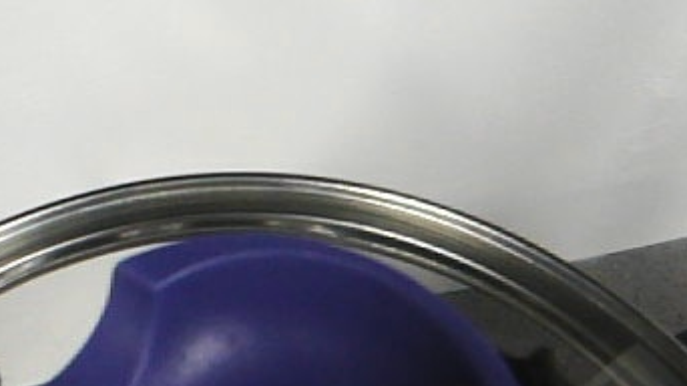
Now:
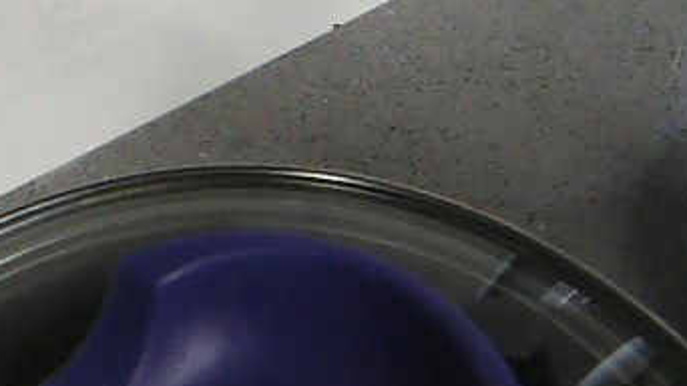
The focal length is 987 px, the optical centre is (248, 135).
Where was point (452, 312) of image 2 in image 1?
on the gripper
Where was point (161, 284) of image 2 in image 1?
moved
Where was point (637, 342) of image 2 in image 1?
moved
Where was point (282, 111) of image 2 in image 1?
out of view
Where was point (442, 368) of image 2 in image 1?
on the gripper
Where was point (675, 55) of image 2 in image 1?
out of view
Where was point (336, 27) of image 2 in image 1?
out of view
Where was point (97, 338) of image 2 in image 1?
on the gripper
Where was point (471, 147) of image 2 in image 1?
out of view
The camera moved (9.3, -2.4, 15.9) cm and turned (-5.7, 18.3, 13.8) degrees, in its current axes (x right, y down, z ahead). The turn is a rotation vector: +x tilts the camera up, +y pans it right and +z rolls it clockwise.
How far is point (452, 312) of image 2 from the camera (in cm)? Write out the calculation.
In image 1: it moves with the camera, so can't triangulate
Depth ≈ 10.3 cm
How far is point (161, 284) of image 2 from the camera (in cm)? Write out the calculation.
In image 1: it moved, so can't triangulate
Depth ≈ 10.3 cm
